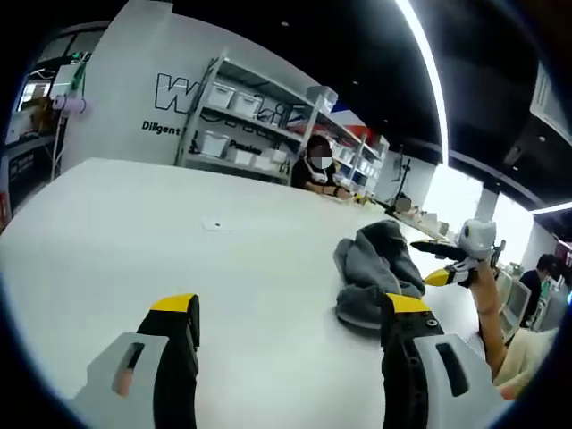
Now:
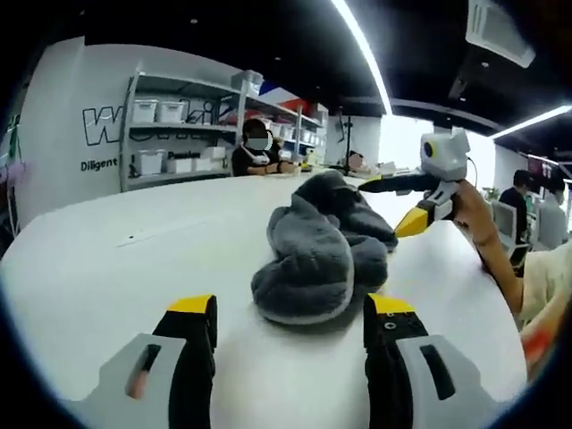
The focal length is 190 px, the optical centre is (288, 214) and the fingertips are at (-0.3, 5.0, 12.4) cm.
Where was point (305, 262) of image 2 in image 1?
[379, 292]
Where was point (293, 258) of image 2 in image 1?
[374, 288]
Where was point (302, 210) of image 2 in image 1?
[365, 247]
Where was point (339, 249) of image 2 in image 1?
[394, 288]
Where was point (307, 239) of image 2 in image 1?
[376, 275]
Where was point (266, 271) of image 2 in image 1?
[352, 290]
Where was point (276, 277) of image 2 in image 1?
[360, 296]
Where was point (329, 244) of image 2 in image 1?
[388, 283]
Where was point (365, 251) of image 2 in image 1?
[408, 294]
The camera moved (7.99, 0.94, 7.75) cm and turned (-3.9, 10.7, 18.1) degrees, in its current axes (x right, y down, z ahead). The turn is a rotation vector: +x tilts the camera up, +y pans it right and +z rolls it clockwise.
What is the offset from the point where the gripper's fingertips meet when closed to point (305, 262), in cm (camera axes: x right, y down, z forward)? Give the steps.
Same point in image 1: (379, 292)
Lens distortion: too large to triangulate
Depth by eye: about 13.9 cm
Right of the camera = (x - centre x) * depth / focal length = (305 - 288) * 13.9 / 190 = 1.2 cm
Down from the camera = (y - centre y) * depth / focal length = (262 - 214) * 13.9 / 190 = 3.5 cm
From the fingertips = (right, down, depth) - fingertips = (1.2, 3.5, 13.9) - (-0.3, 5.0, 12.4) = (1.5, -1.5, 1.5) cm
Between the fingers? maybe
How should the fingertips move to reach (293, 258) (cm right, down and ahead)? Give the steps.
Same point in image 1: (374, 288)
Lens distortion: too large to triangulate
Depth by eye: about 13.9 cm
Right of the camera = (x - centre x) * depth / focal length = (293 - 288) * 13.9 / 190 = 0.4 cm
Down from the camera = (y - centre y) * depth / focal length = (258 - 214) * 13.9 / 190 = 3.2 cm
From the fingertips = (right, down, depth) - fingertips = (0.4, 3.2, 13.9) - (-0.3, 5.0, 12.4) = (0.7, -1.8, 1.5) cm
Between the fingers? maybe
